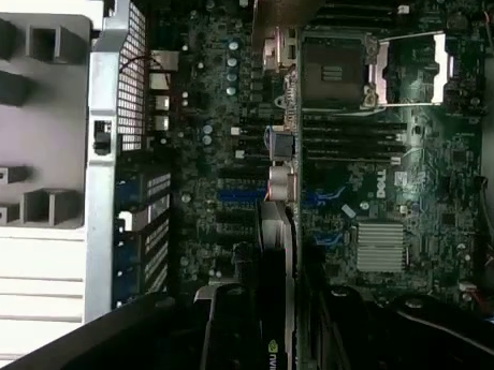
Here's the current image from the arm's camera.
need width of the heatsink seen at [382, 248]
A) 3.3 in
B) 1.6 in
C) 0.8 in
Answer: B) 1.6 in
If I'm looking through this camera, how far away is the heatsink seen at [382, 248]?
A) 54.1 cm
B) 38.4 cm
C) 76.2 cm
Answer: B) 38.4 cm
